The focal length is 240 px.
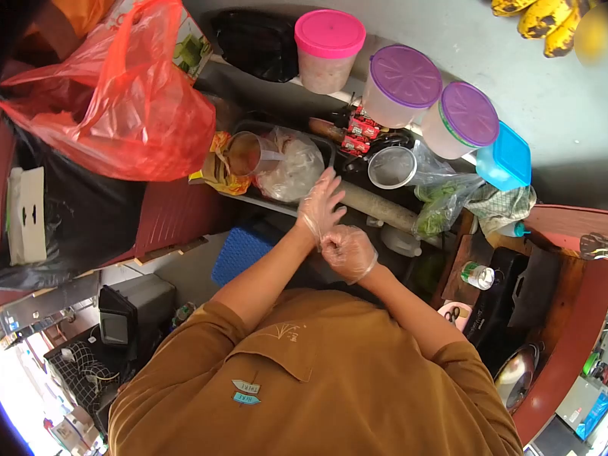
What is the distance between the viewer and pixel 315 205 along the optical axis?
1.407ft

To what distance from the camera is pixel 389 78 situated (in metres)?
0.333

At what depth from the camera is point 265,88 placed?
0.810 meters

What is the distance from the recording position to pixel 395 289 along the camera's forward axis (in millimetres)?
376

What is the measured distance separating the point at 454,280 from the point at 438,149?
45.5 cm

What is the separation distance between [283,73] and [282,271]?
414 millimetres

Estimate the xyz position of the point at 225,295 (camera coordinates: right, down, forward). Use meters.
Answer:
(-0.144, 0.120, 0.397)

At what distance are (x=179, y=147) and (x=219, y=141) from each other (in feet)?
1.650

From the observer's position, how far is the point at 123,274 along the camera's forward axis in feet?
5.031

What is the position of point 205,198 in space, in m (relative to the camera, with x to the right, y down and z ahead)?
(-0.406, -0.121, 0.894)

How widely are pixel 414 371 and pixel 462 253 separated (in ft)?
1.905

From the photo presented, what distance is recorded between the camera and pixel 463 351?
0.282 metres

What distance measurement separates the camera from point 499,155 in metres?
0.355

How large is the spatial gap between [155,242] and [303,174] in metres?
0.534

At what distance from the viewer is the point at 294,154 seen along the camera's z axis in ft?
2.488

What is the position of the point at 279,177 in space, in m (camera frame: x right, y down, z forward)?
(-0.084, -0.168, 0.772)

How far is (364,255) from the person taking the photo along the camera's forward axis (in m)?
0.400

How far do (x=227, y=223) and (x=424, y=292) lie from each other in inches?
45.55
